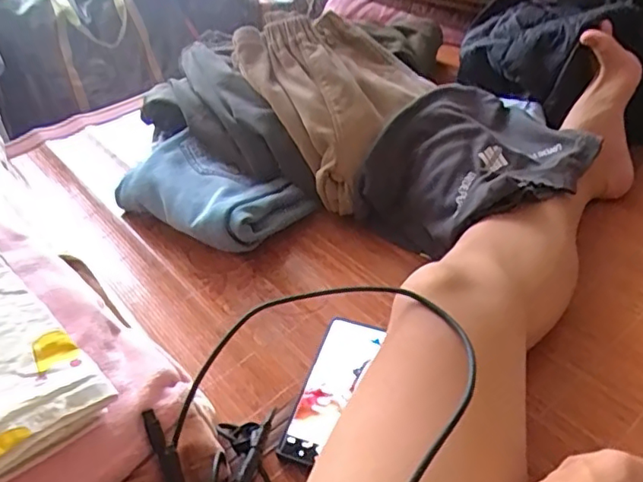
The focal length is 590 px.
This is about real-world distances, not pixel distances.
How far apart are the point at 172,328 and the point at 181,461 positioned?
22.8 centimetres

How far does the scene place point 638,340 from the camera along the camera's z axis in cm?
61.0

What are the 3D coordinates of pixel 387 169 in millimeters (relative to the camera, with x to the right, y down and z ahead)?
(82, -89, 731)

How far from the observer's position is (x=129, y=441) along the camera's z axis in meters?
0.454

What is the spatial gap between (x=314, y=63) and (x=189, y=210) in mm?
265

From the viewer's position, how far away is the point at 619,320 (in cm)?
62.8

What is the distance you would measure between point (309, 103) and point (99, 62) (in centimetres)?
140.0

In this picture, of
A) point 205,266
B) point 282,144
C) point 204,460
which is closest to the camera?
point 204,460

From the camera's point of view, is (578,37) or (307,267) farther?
(578,37)

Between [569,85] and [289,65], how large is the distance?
0.407 meters

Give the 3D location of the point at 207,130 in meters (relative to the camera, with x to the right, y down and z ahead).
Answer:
(-0.169, -0.164, 0.871)

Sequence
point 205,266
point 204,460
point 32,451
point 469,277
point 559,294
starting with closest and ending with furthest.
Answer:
1. point 32,451
2. point 204,460
3. point 469,277
4. point 559,294
5. point 205,266

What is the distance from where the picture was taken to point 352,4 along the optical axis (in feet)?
4.671

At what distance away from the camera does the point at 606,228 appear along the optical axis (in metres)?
0.752

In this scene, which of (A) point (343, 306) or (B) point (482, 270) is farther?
(A) point (343, 306)

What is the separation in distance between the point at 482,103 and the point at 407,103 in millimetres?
120

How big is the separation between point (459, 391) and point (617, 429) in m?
0.242

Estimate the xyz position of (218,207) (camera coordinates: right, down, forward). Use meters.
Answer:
(-0.125, -0.040, 0.712)

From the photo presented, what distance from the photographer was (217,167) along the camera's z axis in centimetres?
84.6

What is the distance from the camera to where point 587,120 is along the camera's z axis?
2.691 ft

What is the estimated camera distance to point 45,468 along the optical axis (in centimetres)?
41.7

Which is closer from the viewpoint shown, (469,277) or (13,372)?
(13,372)

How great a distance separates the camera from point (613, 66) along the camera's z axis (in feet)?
2.689
